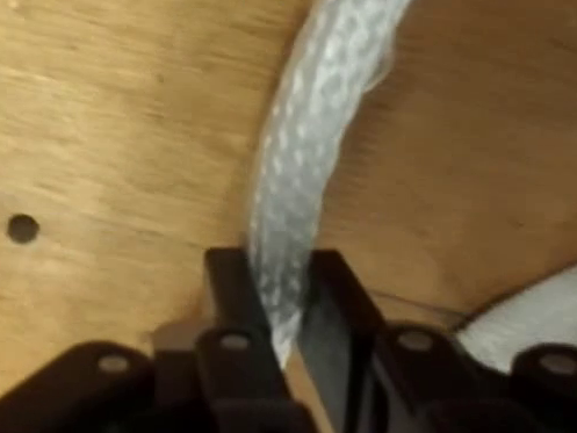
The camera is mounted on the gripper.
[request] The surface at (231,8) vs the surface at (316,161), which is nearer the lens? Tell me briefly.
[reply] Should be the surface at (316,161).
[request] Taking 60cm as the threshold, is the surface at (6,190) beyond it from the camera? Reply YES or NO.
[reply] NO
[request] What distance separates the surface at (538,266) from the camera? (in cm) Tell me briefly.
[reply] That's 25cm.
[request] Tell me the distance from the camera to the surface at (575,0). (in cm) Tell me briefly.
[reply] About 22cm from the camera.
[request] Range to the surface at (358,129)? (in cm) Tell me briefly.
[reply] Maybe 23cm.
